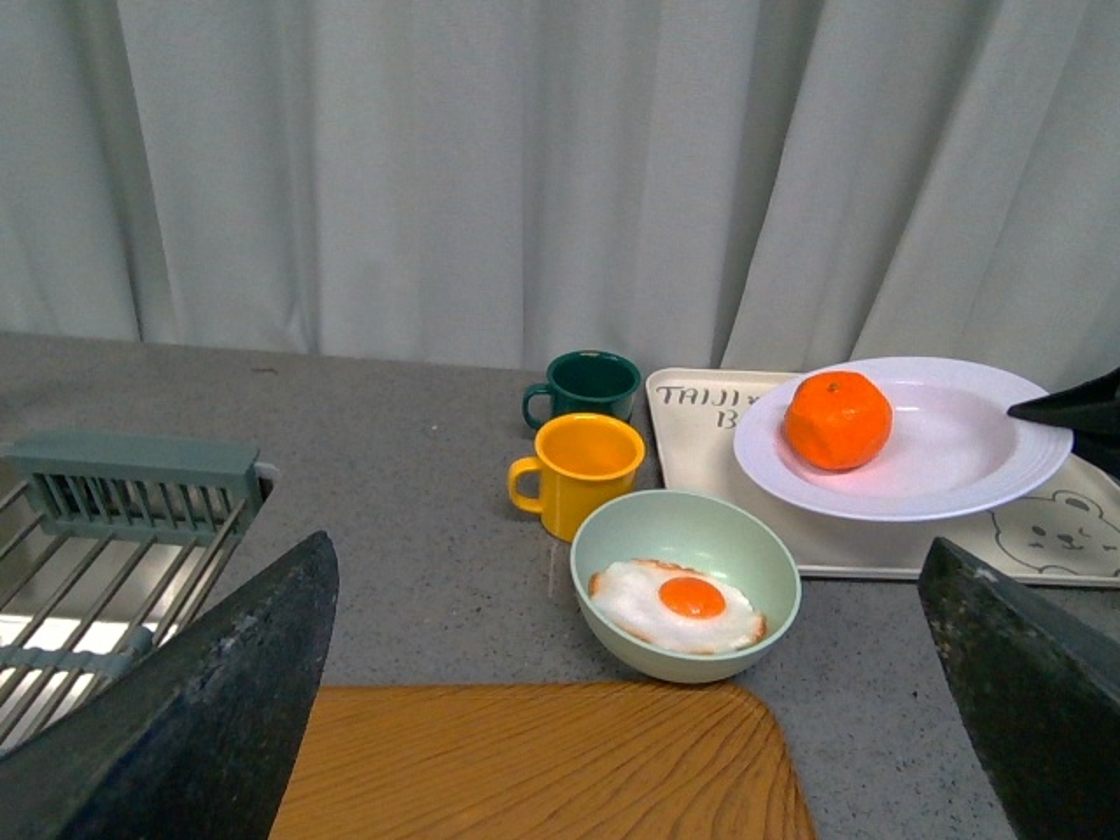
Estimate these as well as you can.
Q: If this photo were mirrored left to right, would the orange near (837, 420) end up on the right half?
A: No
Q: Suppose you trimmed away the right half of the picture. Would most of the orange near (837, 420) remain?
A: No
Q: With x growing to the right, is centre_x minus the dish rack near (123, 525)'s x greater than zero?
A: Yes
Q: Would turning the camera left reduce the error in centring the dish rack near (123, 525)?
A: Yes
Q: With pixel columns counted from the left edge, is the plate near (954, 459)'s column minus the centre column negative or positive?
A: Positive
